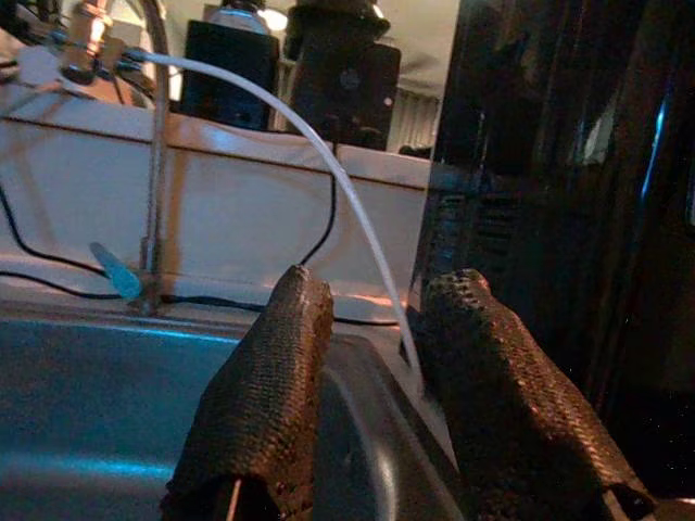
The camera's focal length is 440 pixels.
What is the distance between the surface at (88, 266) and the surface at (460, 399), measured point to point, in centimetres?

53.1 cm

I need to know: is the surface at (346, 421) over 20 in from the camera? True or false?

false

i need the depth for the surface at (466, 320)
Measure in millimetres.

82 mm

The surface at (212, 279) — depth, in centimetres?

53.5 cm

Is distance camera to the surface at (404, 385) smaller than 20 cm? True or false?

false

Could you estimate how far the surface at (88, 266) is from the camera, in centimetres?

50.4 cm

